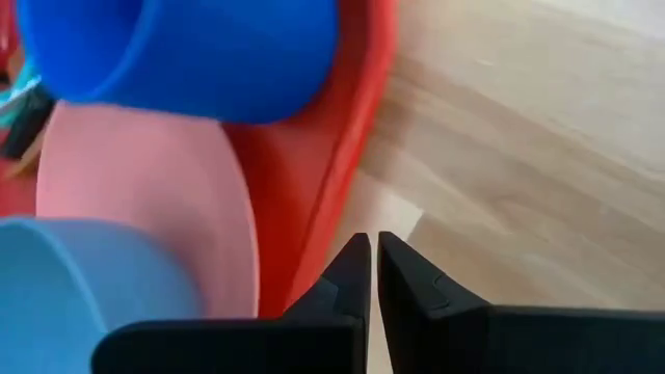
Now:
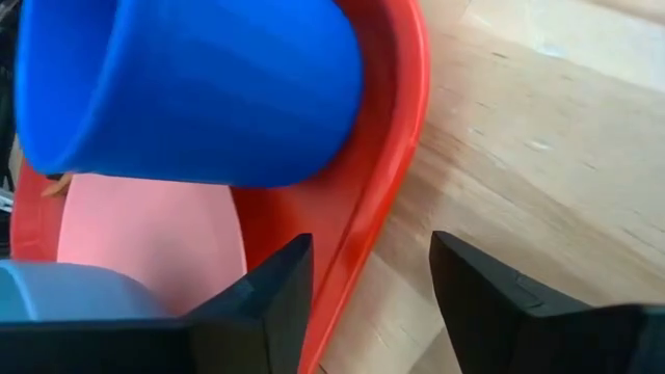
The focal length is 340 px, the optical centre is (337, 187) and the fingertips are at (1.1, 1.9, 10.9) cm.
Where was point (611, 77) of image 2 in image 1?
out of view
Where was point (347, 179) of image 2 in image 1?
[328, 114]
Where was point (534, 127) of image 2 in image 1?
[480, 47]
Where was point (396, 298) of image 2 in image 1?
[383, 204]
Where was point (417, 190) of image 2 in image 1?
[390, 112]
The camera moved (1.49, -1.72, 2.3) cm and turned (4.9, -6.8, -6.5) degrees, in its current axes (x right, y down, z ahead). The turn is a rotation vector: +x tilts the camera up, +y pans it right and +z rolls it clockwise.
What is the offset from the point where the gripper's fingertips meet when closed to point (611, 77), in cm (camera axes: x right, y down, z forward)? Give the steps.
Same point in image 1: out of view, so can't triangulate
Depth ≈ 9.3 cm
Right of the camera = (x − centre x) × depth / focal length = (611 − 337) × 9.3 / 340 = 7.5 cm
Down from the camera = (y − centre y) × depth / focal length = (77 − 187) × 9.3 / 340 = -3.0 cm
Offset = (right, down, depth) − fingertips = (7.5, -3.0, 9.3) − (1.1, 1.9, 10.9) = (6.4, -4.9, -1.6) cm
Would closing now pinch that exact spot? no
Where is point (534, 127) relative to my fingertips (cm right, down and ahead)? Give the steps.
Same point in image 1: (480, 47)
Lens distortion: small
With the camera's turn undone = (480, 47) rotated by (-4.9, 6.8, 6.5) degrees = (539, 92)
Disparity in y = 92 − 127 = -35 px
Pixels from centre = 92 − 187 = -95 px
Depth = (focal length × move down − pixels from centre × move ahead) / disparity = (340 × (-1.72) − (-95) × 2.3) / (-35) = (-584.8 − (-218.5)) / (-35) = -366.3 / (-35) = 10.5 cm
Right of the camera = (x − centre x) × depth / focal length = (534 − 337) × 10.5 / 340 = 6.1 cm
Down from the camera = (y − centre y) × depth / focal length = (127 − 187) × 10.5 / 340 = -1.9 cm
Offset = (right, down, depth) − fingertips = (6.1, -1.9, 10.5) − (1.1, 1.9, 10.9) = (5.0, -3.8, -0.4) cm
Would closing now pinch that exact spot? no
